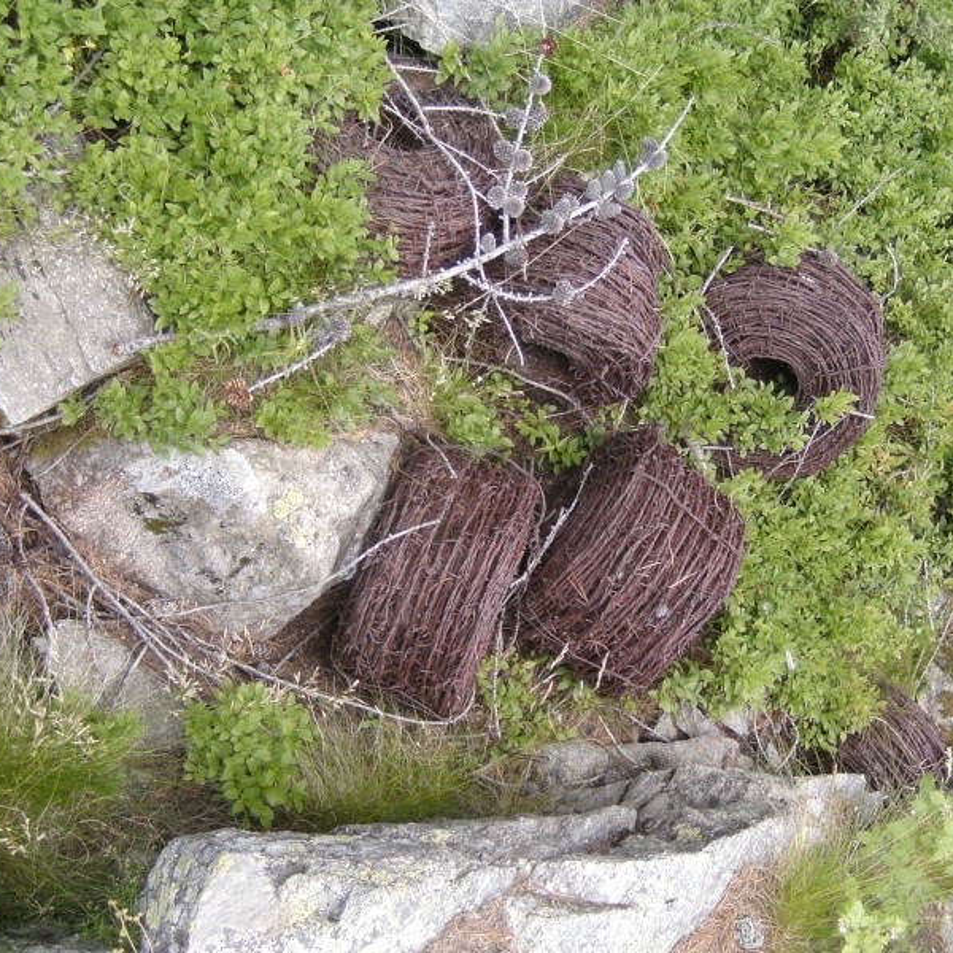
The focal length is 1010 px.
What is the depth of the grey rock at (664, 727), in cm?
519.9
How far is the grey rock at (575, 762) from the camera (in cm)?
484.0
